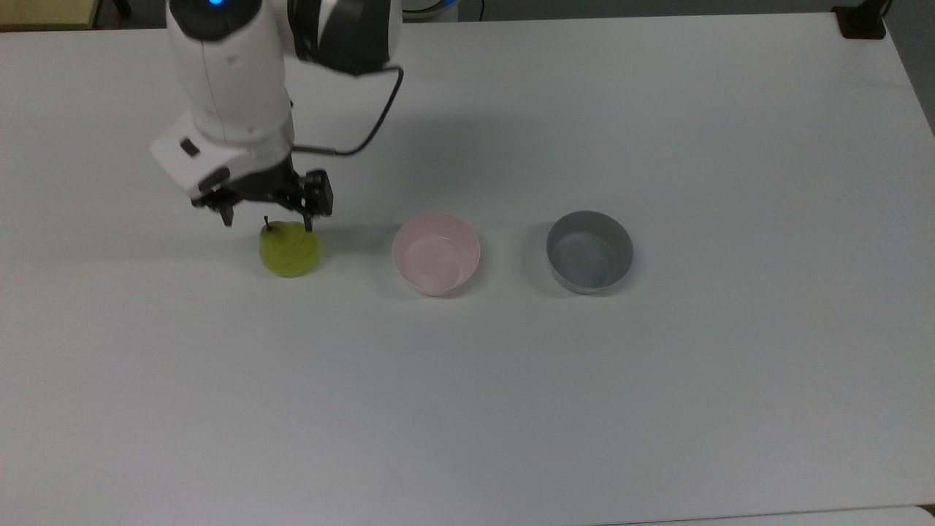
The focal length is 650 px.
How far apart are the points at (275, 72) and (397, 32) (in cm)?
12.1
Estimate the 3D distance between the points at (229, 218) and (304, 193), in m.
0.100
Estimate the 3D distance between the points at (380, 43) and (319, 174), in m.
0.190
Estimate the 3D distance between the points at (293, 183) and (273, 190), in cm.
3.4
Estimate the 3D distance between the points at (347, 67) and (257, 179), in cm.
14.8
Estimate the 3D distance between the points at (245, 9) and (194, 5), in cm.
3.6
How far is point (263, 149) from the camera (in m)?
0.603
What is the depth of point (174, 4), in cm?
48.6
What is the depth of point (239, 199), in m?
0.718
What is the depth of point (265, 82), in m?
0.537
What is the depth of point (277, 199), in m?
0.715
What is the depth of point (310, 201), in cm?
76.1
